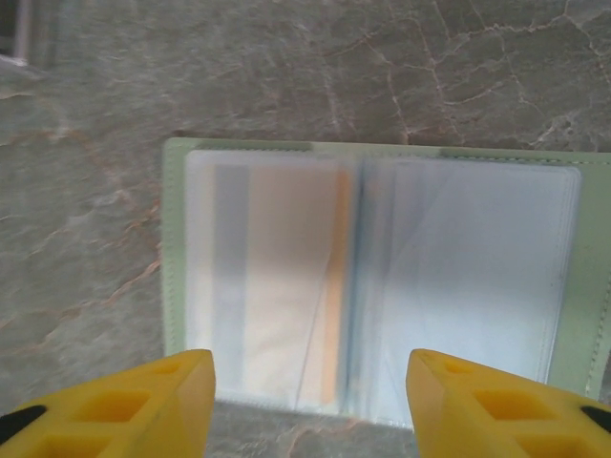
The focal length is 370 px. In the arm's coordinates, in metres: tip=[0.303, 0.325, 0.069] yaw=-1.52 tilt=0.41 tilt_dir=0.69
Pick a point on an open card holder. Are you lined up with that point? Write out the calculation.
Open card holder: at (374, 277)
Spot straight below the gripper: (340, 309)
Gap right in the picture ≈ 0.013 m
Gap up in the picture ≈ 0.012 m
Picture right, in the arm's axes = (cos(yaw), sin(yaw)) = (cos(-1.52), sin(-1.52)) = (0.051, -0.999)
Picture up, in the arm's axes = (-sin(yaw), cos(yaw)) = (0.999, 0.051)
Move = gap right × picture right + gap up × picture up = 0.013 × (0.051, -0.999) + 0.012 × (0.999, 0.051) = (0.013, -0.012) m
New position = tip + move = (0.303, 0.325) + (0.013, -0.012) = (0.316, 0.313) m
Distance to move = √(0.013² + (-0.012)²) = 0.018 m
Lined up (within 0.02 m)? 0.018 < 0.02, so yes
